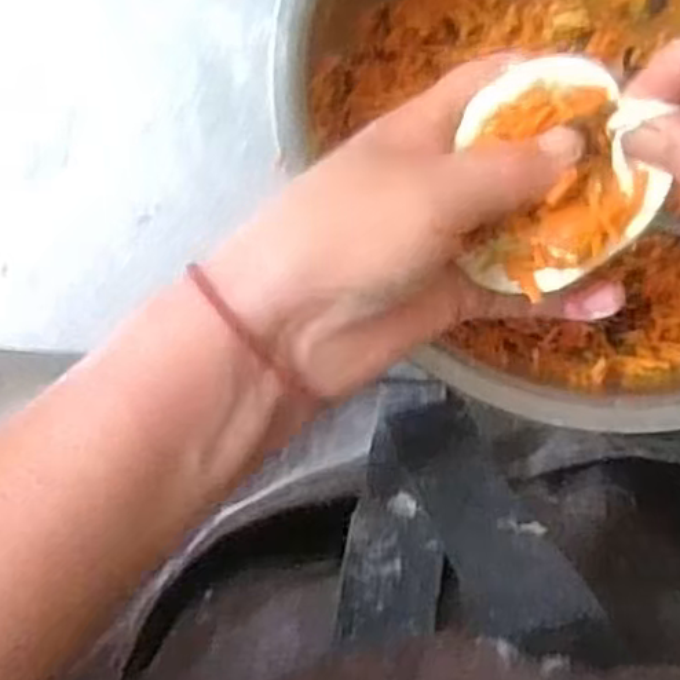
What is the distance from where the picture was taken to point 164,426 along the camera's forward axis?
0.905 ft

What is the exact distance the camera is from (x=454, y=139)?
0.959 ft

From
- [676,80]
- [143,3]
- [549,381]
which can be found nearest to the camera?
[676,80]

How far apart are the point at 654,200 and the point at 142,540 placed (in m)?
0.184

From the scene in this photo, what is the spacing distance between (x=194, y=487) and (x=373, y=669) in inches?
3.27

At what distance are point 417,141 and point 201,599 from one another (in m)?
0.186

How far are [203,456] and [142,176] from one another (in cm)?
18.7

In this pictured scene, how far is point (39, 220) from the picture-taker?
430 mm

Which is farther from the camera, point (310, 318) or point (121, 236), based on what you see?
point (121, 236)

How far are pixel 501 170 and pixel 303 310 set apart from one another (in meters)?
0.072

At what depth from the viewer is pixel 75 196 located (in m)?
0.428

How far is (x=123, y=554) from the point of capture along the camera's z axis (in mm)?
285

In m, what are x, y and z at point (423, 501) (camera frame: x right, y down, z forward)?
(0.029, 0.055, 0.333)

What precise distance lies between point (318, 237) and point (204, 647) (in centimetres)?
14.7

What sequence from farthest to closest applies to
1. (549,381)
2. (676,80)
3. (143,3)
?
(143,3) → (549,381) → (676,80)

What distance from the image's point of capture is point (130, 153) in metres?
0.426

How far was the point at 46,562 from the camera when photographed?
0.274 meters

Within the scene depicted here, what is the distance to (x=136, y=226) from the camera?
42.9 cm

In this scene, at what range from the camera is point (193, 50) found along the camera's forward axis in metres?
0.418

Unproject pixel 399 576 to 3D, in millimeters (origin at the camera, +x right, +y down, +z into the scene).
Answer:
(18, 71, 301)

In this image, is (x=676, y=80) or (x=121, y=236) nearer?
(x=676, y=80)

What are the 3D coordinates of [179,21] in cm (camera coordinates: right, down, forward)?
(-7.2, -14.3, 41.6)

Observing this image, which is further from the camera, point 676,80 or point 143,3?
point 143,3
